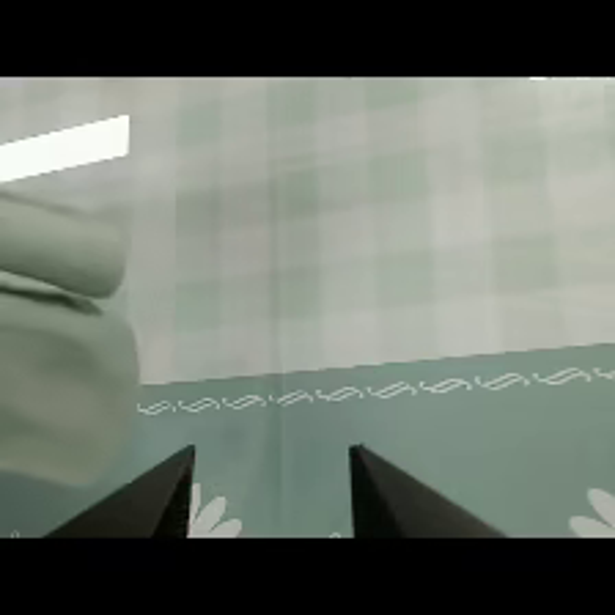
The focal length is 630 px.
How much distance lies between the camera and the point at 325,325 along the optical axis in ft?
1.482

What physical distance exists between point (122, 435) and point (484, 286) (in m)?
0.284

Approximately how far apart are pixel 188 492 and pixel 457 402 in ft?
0.889

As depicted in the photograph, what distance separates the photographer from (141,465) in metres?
0.469

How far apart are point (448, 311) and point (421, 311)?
18mm

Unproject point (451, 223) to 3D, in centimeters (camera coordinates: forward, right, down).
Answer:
(44.0, 12.9, -8.2)

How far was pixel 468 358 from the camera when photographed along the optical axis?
41.5 cm

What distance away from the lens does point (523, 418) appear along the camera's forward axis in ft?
1.295

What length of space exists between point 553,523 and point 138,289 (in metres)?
0.339

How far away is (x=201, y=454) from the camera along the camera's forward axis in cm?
45.5

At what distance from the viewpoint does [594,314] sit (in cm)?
39.8

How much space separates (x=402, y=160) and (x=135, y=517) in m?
0.385

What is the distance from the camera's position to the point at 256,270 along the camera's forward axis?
0.479m

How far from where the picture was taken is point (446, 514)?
0.142m

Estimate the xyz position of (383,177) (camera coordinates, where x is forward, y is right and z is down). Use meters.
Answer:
(0.462, 0.085, -0.121)

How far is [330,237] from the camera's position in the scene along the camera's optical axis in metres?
0.466

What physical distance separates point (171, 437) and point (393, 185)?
0.811ft

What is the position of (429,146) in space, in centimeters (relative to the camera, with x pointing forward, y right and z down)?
(45.6, 11.8, -14.1)
